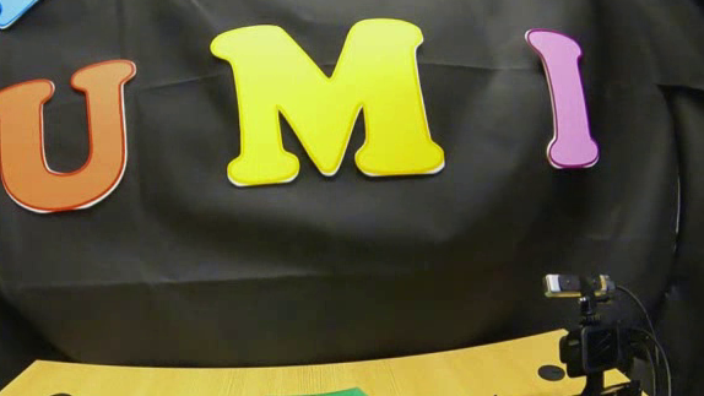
the depth at pixel (x=66, y=285)?
Answer: 0.527 metres
the depth at pixel (x=109, y=159)?
Answer: 0.549 metres
the depth at pixel (x=420, y=115)?
Answer: 0.616 metres
the depth at pixel (x=470, y=352)?
Answer: 0.650 metres
